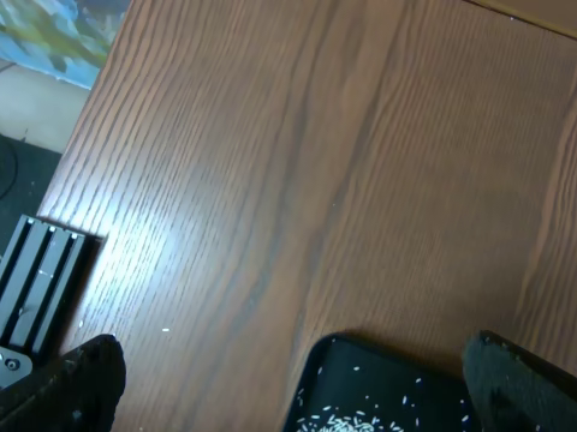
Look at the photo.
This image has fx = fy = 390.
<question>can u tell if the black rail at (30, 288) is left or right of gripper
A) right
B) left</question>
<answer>B</answer>
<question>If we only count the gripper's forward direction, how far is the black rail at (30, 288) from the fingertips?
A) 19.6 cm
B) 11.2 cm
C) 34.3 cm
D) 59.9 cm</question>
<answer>A</answer>
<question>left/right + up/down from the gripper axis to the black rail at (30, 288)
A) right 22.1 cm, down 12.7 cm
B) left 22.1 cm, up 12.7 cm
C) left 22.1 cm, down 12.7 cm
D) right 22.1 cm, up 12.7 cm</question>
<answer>C</answer>
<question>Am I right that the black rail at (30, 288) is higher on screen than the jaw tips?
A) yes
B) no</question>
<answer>A</answer>
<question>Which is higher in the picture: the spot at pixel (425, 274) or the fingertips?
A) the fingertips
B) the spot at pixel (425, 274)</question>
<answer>B</answer>
